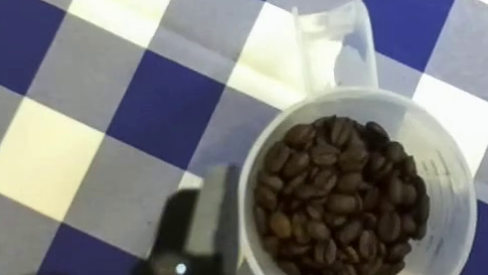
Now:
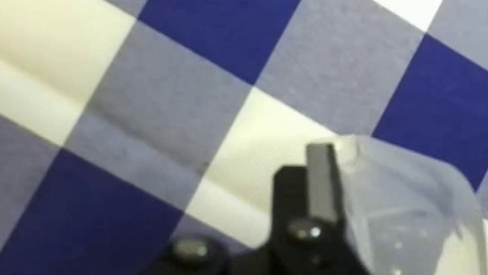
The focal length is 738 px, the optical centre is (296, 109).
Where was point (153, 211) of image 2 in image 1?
[206, 84]
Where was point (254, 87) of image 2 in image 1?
[265, 2]
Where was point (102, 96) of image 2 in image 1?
[169, 15]
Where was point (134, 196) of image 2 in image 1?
[193, 77]
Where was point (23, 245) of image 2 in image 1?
[128, 110]
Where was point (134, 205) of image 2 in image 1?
[194, 82]
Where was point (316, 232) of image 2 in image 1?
on the gripper
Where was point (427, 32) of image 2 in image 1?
out of view
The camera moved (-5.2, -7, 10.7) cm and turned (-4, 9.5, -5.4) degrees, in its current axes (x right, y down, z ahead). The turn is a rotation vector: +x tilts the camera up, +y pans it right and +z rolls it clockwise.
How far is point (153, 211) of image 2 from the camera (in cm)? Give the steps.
Same point in image 1: (206, 84)
Lens distortion: small
With the camera's turn undone = (206, 84) rotated by (4, -9.5, 5.4) degrees = (83, 16)
Shift in y = 16 - 211 = -195 px
Pixels from centre = 16 - 109 = -93 px
Depth = (focal length * move down - pixels from centre * move ahead) / shift = (738 * (-7) - (-93) * 10.7) / (-195) = (-5166 - (-995.1)) / (-195) = -4170.9 / (-195) = 21.4 cm
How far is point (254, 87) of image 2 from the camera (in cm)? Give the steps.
Same point in image 1: (265, 2)
Lens distortion: small
With the camera's turn undone = (265, 2) rotated by (4, -9.5, 5.4) degrees = (152, -62)
Shift in y = -62 - 87 = -149 px
Pixels from centre = -62 - 109 = -171 px
Depth = (focal length * move down - pixels from centre * move ahead) / shift = (738 * (-7) - (-171) * 10.7) / (-149) = (-5166 - (-1829.7)) / (-149) = -3336.3 / (-149) = 22.4 cm
